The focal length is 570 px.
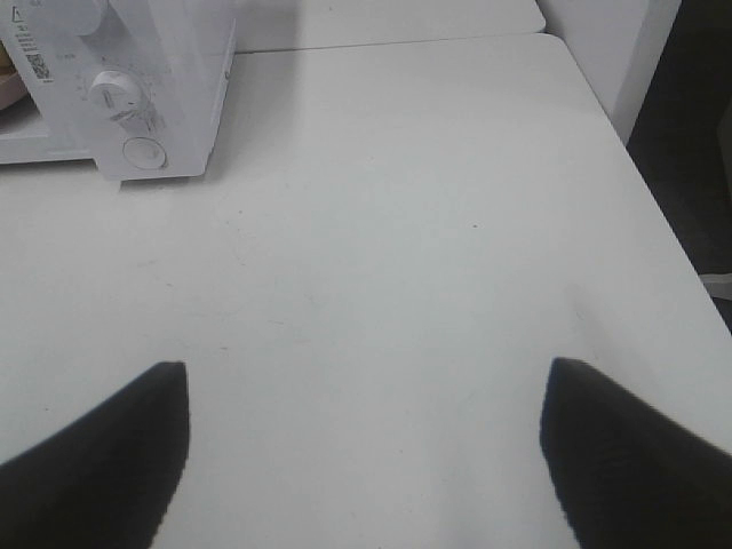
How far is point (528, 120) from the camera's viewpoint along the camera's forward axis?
0.592m

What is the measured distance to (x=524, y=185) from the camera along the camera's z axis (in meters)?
0.527

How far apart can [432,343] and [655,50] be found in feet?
1.178

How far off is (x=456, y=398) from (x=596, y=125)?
13.58 inches

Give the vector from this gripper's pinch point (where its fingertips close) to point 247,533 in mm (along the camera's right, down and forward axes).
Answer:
(-70, 134, 218)

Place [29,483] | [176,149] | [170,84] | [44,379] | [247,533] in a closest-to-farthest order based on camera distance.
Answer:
[29,483]
[247,533]
[44,379]
[170,84]
[176,149]

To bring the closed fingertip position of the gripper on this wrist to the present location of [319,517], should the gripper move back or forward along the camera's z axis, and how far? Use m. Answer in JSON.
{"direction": "forward", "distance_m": 0.222}

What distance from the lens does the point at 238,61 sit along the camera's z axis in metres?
0.691

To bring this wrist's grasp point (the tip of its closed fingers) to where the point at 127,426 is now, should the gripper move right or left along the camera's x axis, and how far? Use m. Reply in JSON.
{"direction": "left", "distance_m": 0.038}

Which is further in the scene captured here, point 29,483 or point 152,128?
point 152,128

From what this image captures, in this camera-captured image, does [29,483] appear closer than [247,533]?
Yes

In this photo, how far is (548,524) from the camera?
334 mm

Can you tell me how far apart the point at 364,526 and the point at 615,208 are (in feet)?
1.115

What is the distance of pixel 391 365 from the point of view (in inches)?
16.02

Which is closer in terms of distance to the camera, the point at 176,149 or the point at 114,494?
the point at 114,494

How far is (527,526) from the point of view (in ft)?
1.095

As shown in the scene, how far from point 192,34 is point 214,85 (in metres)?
0.072

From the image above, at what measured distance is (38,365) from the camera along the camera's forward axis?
42.0 centimetres

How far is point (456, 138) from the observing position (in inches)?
22.69

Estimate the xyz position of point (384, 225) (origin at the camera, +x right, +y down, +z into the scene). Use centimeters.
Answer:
(1.7, -2.3, 49.9)

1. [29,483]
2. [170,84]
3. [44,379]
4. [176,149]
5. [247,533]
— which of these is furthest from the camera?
[176,149]

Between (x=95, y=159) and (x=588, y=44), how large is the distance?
0.519 meters

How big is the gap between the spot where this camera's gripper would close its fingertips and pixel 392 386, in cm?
28.4

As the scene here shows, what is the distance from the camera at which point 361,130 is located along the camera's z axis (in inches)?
23.24

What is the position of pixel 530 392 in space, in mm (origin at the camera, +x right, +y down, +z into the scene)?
(112, 96, 390)

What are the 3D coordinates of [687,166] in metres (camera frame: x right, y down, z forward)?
(0.913, -0.242, 1.635)

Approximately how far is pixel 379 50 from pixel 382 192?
9.89 inches
